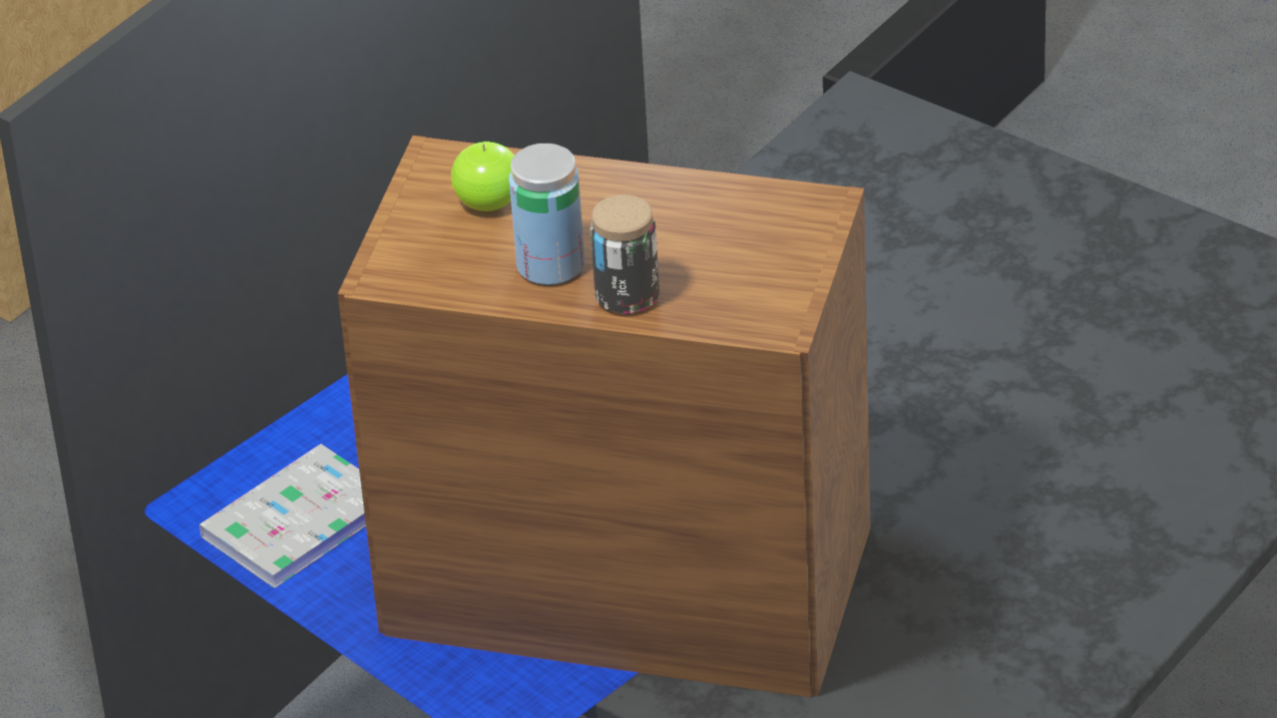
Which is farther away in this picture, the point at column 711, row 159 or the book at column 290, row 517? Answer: My answer is the point at column 711, row 159.
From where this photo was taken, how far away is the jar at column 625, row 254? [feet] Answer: I'd say 14.6 ft.
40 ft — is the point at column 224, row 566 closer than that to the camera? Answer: Yep
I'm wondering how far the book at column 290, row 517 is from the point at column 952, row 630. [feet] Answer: Roughly 2.6 ft.
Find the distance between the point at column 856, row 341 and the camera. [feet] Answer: Roughly 15.5 ft.
